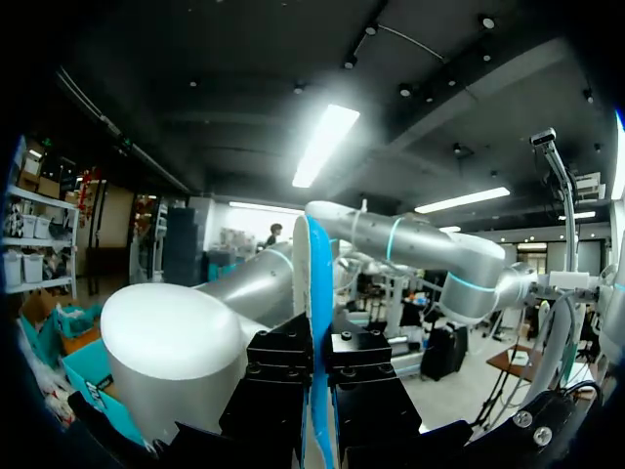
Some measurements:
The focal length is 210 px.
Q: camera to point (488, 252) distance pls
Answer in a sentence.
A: I'd say 0.31 meters.
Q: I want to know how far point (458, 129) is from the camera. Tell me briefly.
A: 2.15 meters from the camera.
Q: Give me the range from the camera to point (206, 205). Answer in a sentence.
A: The depth is 4.95 meters.
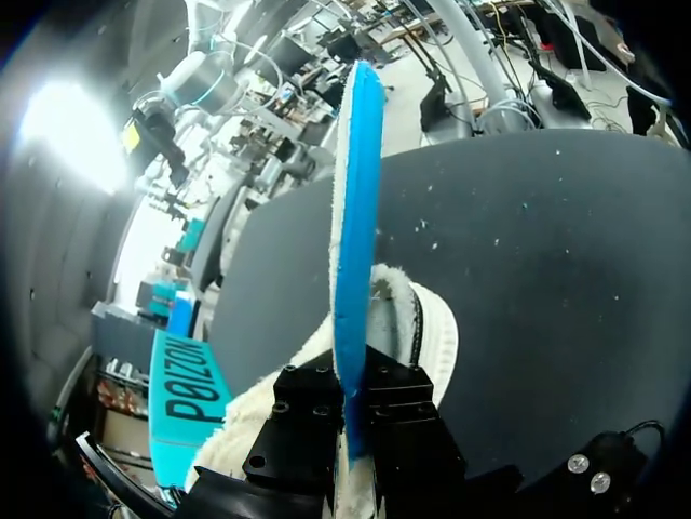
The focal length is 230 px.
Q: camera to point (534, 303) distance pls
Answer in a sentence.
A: I'd say 0.10 meters.
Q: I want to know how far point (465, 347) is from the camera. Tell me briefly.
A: 0.13 meters from the camera.
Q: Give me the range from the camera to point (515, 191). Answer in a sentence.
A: The depth is 0.13 meters.
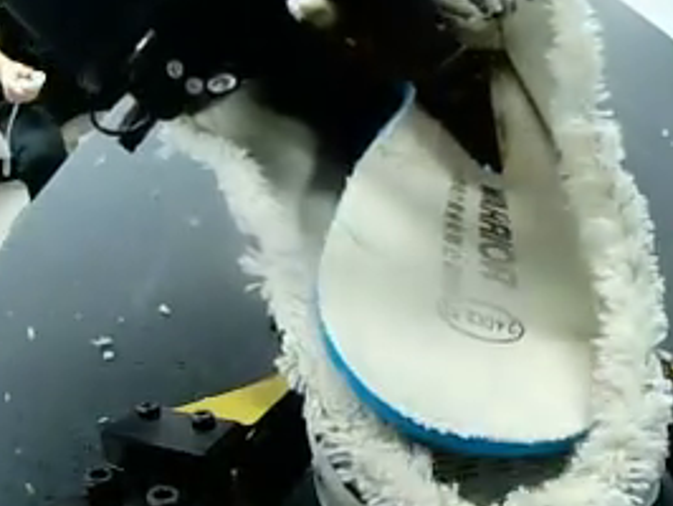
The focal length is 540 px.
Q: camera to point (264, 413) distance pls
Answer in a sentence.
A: I'd say 0.09 meters.
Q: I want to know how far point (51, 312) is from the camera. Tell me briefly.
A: 0.19 meters from the camera.
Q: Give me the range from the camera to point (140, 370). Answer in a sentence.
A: The depth is 0.16 meters.
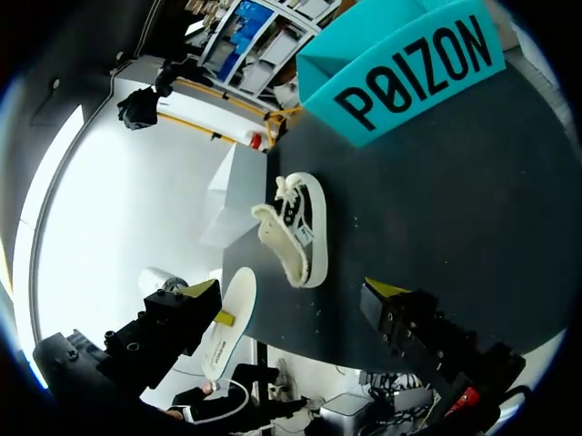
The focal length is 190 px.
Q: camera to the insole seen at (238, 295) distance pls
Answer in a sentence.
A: I'd say 0.33 meters.
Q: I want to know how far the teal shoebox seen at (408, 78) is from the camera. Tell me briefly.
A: 0.19 meters from the camera.
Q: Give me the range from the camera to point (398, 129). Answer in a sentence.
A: The depth is 0.29 meters.
